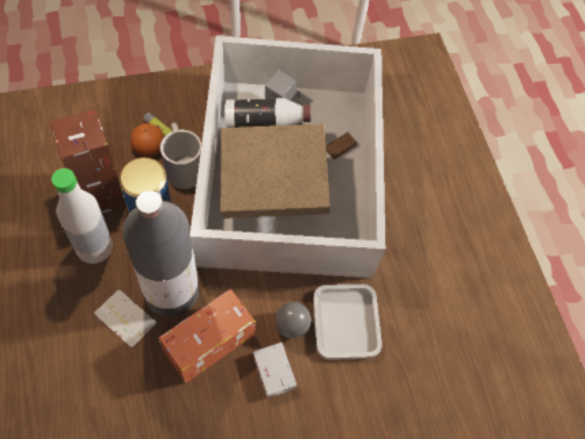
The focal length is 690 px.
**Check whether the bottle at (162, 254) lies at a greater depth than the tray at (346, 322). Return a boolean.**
False

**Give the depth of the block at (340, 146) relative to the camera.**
The block at (340, 146) sits about 127 cm away.

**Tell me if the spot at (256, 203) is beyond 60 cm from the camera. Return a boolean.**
True

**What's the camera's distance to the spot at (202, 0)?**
I'd say 224 cm.

